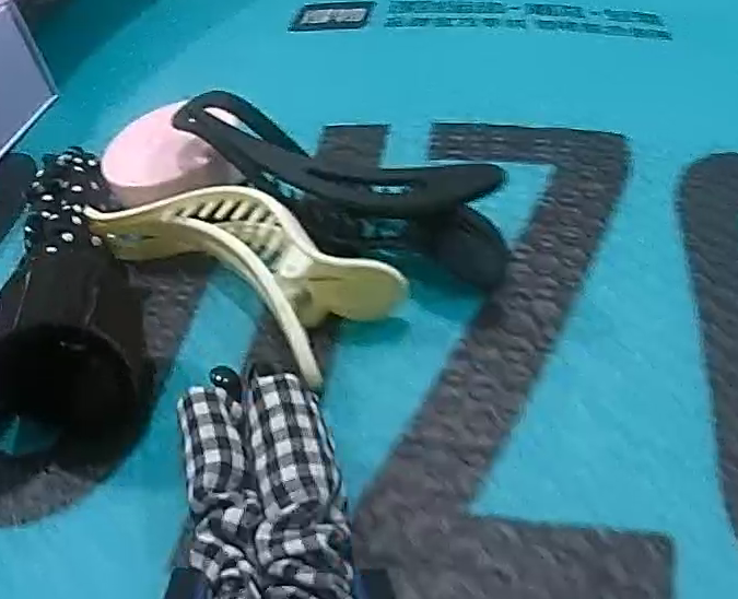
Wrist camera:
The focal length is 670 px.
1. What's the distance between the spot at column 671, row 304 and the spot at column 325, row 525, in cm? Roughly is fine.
Approximately 12 cm.
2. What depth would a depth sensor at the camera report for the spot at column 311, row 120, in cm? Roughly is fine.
Approximately 26 cm.
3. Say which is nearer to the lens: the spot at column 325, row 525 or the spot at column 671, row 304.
The spot at column 325, row 525.
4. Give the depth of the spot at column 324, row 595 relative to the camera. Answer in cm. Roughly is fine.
Approximately 11 cm.
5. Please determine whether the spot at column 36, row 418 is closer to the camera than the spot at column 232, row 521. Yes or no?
No.
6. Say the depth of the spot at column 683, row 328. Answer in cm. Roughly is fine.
Approximately 17 cm.
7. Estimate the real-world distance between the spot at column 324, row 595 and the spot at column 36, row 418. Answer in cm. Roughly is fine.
Approximately 11 cm.
